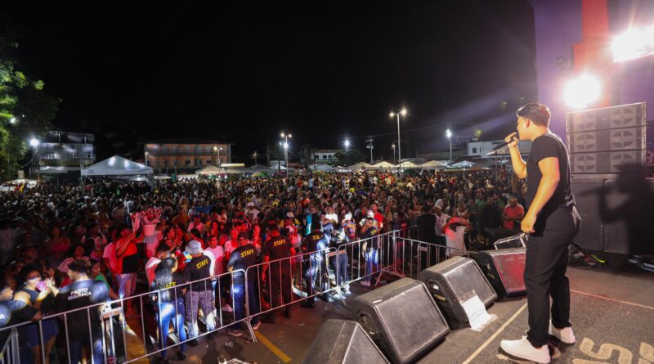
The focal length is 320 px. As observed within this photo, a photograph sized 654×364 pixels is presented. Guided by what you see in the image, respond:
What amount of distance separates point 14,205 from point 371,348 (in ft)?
70.2

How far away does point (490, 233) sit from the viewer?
816 cm

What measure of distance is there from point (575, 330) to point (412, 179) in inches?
907

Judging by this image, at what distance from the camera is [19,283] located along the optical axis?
4520mm

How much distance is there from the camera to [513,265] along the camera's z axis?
13.4ft

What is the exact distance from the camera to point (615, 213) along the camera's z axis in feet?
18.2

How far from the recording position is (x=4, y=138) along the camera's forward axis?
41.0 ft

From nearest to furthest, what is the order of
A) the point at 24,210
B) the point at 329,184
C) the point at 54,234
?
the point at 54,234 < the point at 24,210 < the point at 329,184

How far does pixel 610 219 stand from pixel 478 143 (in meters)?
70.8

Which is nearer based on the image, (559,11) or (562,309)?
(562,309)

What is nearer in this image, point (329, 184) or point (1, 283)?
point (1, 283)

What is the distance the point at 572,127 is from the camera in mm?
5969

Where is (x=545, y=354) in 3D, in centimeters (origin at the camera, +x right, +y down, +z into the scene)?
(168, 132, 246)

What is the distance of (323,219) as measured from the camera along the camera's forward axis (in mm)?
9141

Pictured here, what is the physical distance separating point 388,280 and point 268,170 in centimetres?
2358

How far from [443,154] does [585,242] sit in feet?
237

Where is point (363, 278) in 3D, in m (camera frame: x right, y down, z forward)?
(0.84, 2.22, 7.39)

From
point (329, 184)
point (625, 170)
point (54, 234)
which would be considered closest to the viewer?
point (625, 170)

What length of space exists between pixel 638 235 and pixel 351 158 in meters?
70.8

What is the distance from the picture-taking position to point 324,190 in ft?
54.1

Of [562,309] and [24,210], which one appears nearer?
[562,309]

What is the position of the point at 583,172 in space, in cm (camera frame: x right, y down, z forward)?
(472, -18, 592)

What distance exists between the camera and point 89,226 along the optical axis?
798cm
